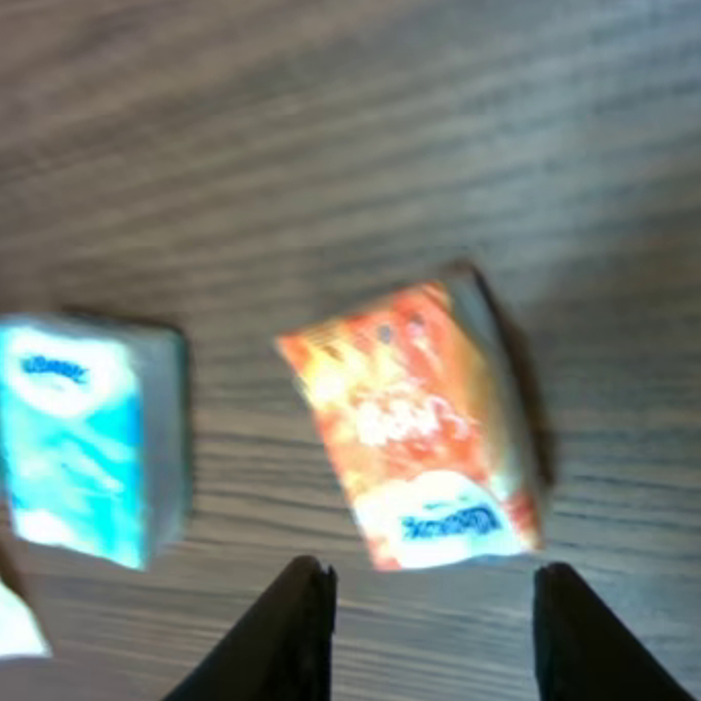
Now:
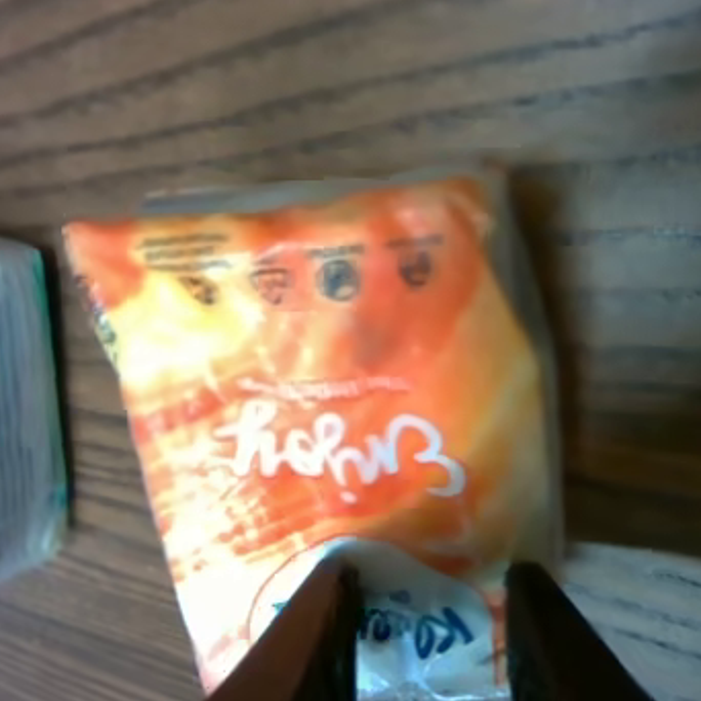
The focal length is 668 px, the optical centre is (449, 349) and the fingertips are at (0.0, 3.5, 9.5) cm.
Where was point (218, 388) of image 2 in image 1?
[349, 399]
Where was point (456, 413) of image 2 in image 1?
[453, 391]
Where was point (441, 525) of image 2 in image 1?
[463, 454]
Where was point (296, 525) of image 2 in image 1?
[398, 466]
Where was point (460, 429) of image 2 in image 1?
[456, 399]
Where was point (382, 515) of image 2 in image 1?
[435, 453]
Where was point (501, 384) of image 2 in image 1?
[468, 373]
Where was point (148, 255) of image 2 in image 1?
[309, 340]
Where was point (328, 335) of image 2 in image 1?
[388, 362]
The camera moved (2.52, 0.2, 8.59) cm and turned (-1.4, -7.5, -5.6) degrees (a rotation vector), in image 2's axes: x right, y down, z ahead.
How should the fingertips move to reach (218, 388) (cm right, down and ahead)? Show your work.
Same point in image 1: (349, 399)
Lens distortion: small
Corrected for the turn = (349, 399) rotated by (1.4, 7.5, 5.6) degrees = (434, 377)
Disparity in x = 434 - 218 = 216 px
Pixels from centre = 434 - 449 = -15 px
Depth = (focal length × move right - pixels from centre × move ahead) / disparity = (668 × 2.52 - (-15) × 8.59) / 216 = (1683.36 - (-128.85)) / 216 = 1812.21 / 216 = 8.4 cm
Right of the camera = (x - centre x) × depth / focal length = (218 - 449) × 8.4 / 668 = -2.9 cm
Down from the camera = (y - centre y) × depth / focal length = (388 - 349) × 8.4 / 668 = 0.5 cm
Offset = (right, down, depth) - fingertips = (-2.9, 0.5, 8.4) - (0.0, 3.5, 9.5) = (-2.9, -3.0, -1.1) cm
Would the fingertips close on that exact spot? no
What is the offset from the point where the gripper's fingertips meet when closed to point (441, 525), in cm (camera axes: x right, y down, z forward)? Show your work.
Same point in image 1: (463, 454)
Lens distortion: small
Corrected for the turn = (463, 454) rotated by (1.4, 7.5, 5.6) degrees = (541, 444)
Disparity in x = 541 - 441 = 100 px
Pixels from centre = 541 - 449 = 92 px
Depth = (focal length × move right - pixels from centre × move ahead) / disparity = (668 × 2.52 - 92 × 8.59) / 100 = (1683.36 - 790.28) / 100 = 893.08 / 100 = 8.9 cm
Right of the camera = (x - centre x) × depth / focal length = (441 - 449) × 8.9 / 668 = -0.1 cm
Down from the camera = (y - centre y) × depth / focal length = (525 - 349) × 8.9 / 668 = 2.3 cm
Offset = (right, down, depth) - fingertips = (-0.1, 2.3, 8.9) - (0.0, 3.5, 9.5) = (-0.1, -1.2, -0.6) cm
Would the fingertips close on that exact spot? maybe
